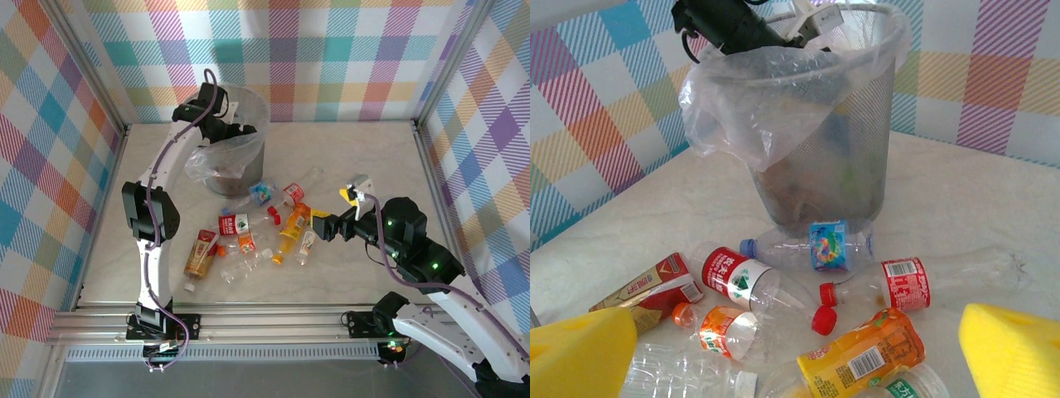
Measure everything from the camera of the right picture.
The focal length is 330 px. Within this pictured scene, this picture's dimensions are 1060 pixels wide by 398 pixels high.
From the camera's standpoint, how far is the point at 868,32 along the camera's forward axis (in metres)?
0.461

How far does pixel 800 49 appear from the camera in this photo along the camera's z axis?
33.2cm

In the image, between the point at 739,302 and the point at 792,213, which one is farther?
the point at 792,213

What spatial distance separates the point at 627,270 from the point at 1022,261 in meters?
0.601

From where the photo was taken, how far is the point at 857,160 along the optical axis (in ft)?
1.340

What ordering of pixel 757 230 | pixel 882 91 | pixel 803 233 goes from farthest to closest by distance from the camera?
pixel 757 230
pixel 803 233
pixel 882 91

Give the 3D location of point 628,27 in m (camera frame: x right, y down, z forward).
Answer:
(-0.348, -0.369, 0.691)

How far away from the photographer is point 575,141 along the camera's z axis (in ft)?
2.238

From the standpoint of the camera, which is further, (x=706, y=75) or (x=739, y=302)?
(x=739, y=302)

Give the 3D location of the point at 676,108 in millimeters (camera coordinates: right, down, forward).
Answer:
(-295, -237, 837)

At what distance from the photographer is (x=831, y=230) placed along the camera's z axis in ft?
1.420

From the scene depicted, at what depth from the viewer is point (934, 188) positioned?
1.827ft

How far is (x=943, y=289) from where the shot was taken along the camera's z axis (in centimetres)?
41.5

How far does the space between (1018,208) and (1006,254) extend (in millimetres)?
132

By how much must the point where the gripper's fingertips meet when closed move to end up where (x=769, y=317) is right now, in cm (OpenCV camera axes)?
(-2.9, 11.3, 31.7)

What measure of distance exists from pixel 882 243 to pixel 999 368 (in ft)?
1.399

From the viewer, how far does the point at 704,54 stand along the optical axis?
1.355 ft

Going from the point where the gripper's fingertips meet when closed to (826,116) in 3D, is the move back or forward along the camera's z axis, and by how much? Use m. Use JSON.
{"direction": "forward", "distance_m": 0.243}

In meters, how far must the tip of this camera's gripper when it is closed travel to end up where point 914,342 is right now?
0.289

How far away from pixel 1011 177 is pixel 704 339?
0.540 metres

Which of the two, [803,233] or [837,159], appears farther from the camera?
[803,233]

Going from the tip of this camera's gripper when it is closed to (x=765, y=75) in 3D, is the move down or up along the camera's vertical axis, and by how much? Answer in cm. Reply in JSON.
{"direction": "up", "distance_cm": 16.3}

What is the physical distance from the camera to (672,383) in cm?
39.6

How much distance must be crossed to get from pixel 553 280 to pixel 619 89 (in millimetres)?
415

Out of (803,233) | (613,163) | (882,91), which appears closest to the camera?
(882,91)

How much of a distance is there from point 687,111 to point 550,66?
434 millimetres

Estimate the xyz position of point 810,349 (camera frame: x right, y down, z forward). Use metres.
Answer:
(0.023, 0.182, 0.394)
